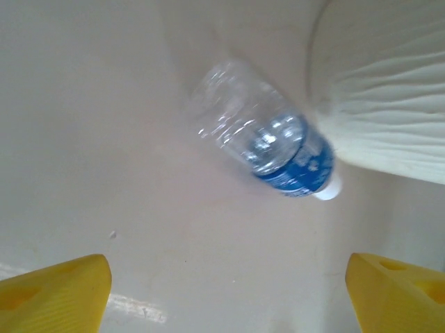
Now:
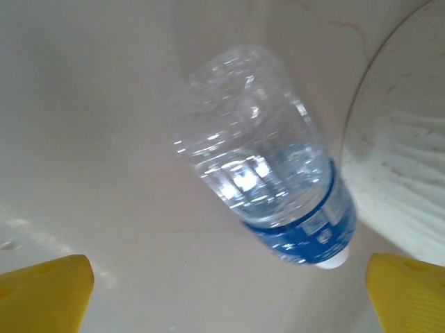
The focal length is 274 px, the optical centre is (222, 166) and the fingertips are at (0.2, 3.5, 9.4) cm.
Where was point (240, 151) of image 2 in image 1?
[240, 121]
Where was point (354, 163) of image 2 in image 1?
[325, 119]
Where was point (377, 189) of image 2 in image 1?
[345, 131]
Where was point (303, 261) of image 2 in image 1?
[307, 190]
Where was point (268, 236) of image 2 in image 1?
[275, 177]
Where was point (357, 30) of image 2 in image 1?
[292, 29]
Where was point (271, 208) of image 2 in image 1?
[271, 155]
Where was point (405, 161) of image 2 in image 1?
[353, 103]
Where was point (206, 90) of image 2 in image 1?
[206, 97]
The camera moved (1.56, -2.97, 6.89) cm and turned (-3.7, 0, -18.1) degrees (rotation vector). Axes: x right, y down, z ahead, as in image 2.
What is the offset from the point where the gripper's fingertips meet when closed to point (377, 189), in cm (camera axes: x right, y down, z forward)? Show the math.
Match in image 1: (345, 131)
Lens distortion: small
Corrected for the turn = (345, 131) rotated by (3.7, 0, 18.1) degrees = (353, 154)
Disparity in y = 154 - 189 = -35 px
Pixels from centre = 154 - 166 = -12 px
Depth = (focal length × move down - pixels from centre × move ahead) / disparity = (274 × (-2.97) - (-12) × 6.89) / (-35) = (-813.78 - (-82.68)) / (-35) = -731.1 / (-35) = 20.9 cm
Right of the camera = (x - centre x) × depth / focal length = (377 - 222) × 20.9 / 274 = 11.8 cm
Down from the camera = (y - centre y) × depth / focal length = (189 - 166) × 20.9 / 274 = 1.8 cm
From the fingertips = (right, down, depth) - fingertips = (11.8, 1.8, 20.9) - (0.2, 3.5, 9.4) = (11.6, -1.7, 11.5) cm
Is that point where the fingertips would close? no
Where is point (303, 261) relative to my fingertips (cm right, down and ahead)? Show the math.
Match in image 1: (307, 190)
Lens distortion: small
Corrected for the turn = (307, 190) rotated by (3.7, 0, 18.1) degrees = (298, 198)
Disparity in y = 198 - 261 = -63 px
Pixels from centre = 198 - 166 = 32 px
Depth = (focal length × move down - pixels from centre × move ahead) / disparity = (274 × (-2.97) - 32 × 6.89) / (-63) = (-813.78 - 220.48) / (-63) = -1034.26 / (-63) = 16.4 cm
Right of the camera = (x - centre x) × depth / focal length = (303 - 222) × 16.4 / 274 = 4.8 cm
Down from the camera = (y - centre y) × depth / focal length = (261 - 166) × 16.4 / 274 = 5.7 cm
From the fingertips = (right, down, depth) - fingertips = (4.8, 5.7, 16.4) - (0.2, 3.5, 9.4) = (4.6, 2.2, 7.0) cm
Is that point where the fingertips would close? no
